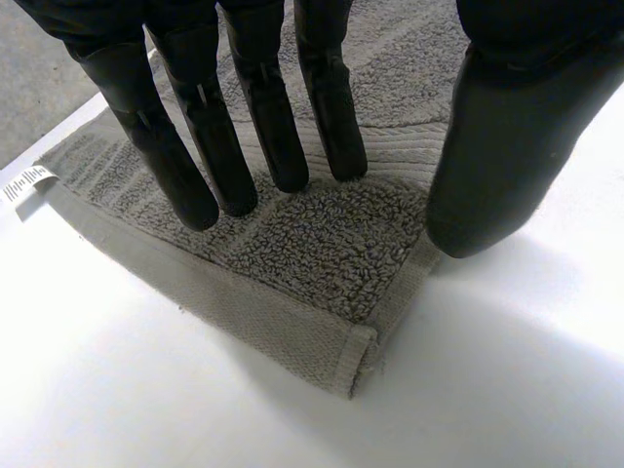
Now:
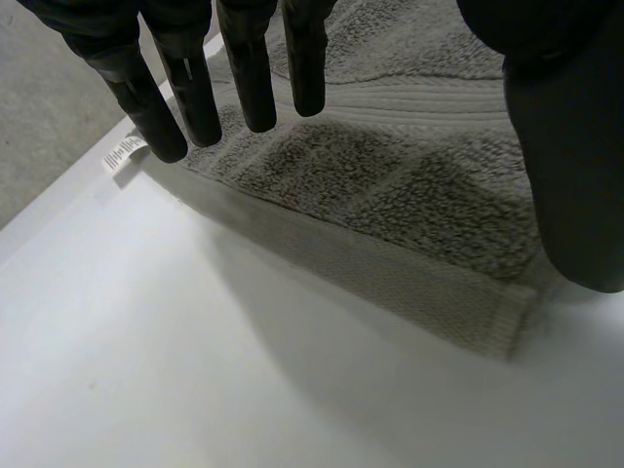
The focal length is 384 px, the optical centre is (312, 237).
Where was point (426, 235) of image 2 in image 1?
[296, 277]
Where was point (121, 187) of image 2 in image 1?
[22, 219]
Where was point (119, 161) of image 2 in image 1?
[19, 192]
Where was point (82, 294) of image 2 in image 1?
out of view
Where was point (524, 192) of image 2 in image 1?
[379, 235]
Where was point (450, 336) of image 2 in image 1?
[306, 376]
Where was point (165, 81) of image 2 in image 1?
[83, 105]
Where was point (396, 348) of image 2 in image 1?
[259, 389]
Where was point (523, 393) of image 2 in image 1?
[357, 428]
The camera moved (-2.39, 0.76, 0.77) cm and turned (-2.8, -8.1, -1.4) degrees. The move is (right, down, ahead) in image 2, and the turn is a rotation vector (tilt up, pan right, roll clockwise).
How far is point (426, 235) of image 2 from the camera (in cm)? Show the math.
Match in image 1: (296, 277)
Lens distortion: small
Without the rotation = (296, 277) rotated by (2.8, 8.1, 1.4) degrees = (350, 258)
Disparity in x = 350 - 426 = -76 px
Pixels from centre = 350 - 312 = 38 px
Depth = (focal length · move right - pixels from centre · move ahead) / disparity = (384 · (-2.39) - 38 · 0.77) / (-76) = (-917.76 - 29.26) / (-76) = -947.02 / (-76) = 12.5 cm
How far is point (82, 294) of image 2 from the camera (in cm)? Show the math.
Match in image 1: out of view, so can't triangulate
Depth ≈ 23.8 cm
